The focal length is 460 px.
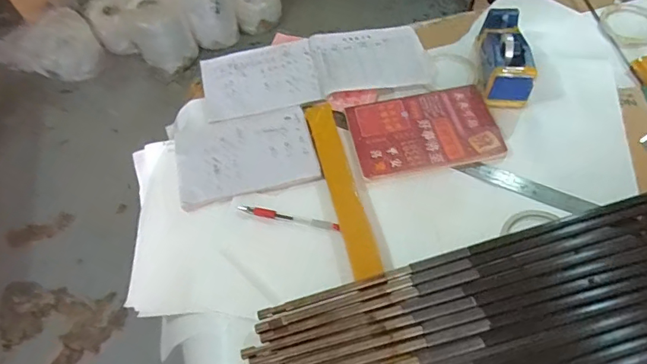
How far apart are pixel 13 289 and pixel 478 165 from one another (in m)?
1.601

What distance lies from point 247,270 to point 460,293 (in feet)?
0.829

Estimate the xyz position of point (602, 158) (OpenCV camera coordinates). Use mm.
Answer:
(377, -32, 628)

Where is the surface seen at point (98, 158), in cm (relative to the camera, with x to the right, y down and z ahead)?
(-83.8, -8.7, 172.6)

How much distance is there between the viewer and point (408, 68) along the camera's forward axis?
739 mm

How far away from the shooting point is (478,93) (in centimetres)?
69.7

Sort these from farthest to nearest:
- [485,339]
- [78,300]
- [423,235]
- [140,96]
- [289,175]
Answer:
[140,96], [78,300], [289,175], [423,235], [485,339]

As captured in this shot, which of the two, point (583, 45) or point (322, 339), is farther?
point (583, 45)

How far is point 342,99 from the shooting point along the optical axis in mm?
711

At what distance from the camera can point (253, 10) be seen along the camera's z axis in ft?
7.227

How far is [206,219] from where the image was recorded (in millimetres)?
614

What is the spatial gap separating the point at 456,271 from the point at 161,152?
45.1cm

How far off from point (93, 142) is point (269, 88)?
1340 mm

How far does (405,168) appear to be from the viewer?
633 mm

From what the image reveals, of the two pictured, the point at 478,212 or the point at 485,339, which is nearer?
the point at 485,339

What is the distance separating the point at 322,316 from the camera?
1.673 feet

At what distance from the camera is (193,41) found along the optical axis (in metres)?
2.185

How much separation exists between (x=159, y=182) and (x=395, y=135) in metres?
0.349

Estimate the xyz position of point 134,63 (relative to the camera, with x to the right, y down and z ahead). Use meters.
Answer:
(-0.901, -0.567, 2.212)

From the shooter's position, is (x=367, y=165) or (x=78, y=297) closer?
(x=367, y=165)

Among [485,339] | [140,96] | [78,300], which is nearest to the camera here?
[485,339]

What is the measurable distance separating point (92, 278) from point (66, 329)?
0.603ft

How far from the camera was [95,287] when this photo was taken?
161.6cm
